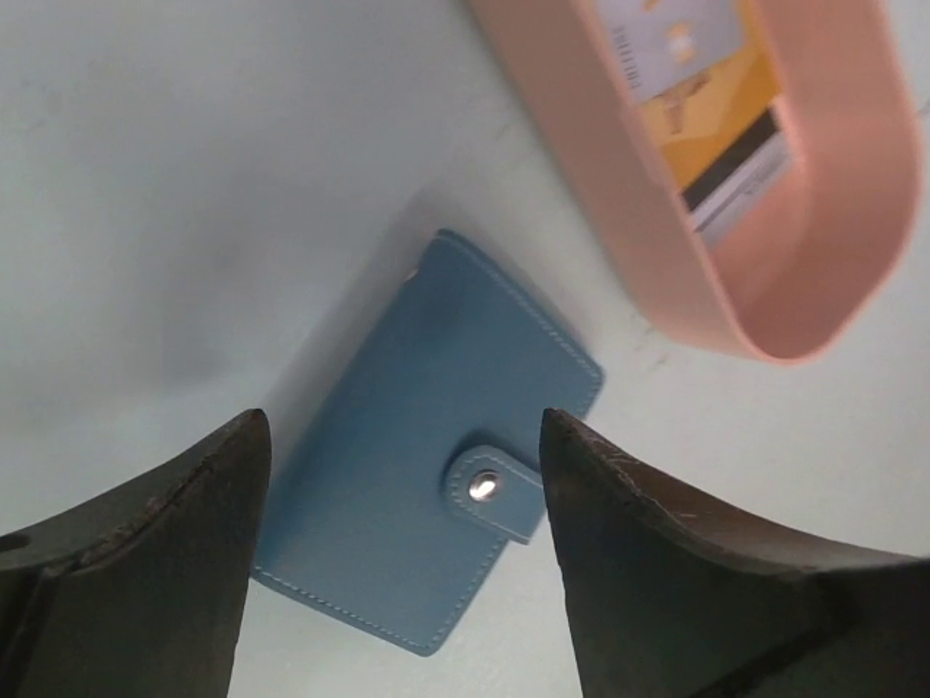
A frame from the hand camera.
> Horizontally, relative to the card holder at pixel column 404, row 490, is the pink tray at pixel column 759, row 298 left or right in the picture?
right
> To reach the metal snap stud, does the pink tray at pixel column 759, row 298 need to go left or right, judging by the image?
left
> Is the card holder at pixel column 404, row 490 wider than 1.8 inches across?
yep
> Toward the pink tray at pixel column 759, row 298 in the image: is the metal snap stud moved up or down?
up
> The pink tray at pixel column 759, row 298 remains still. In the picture, must the card holder at pixel column 404, row 490 travel down or up to get to it?
up
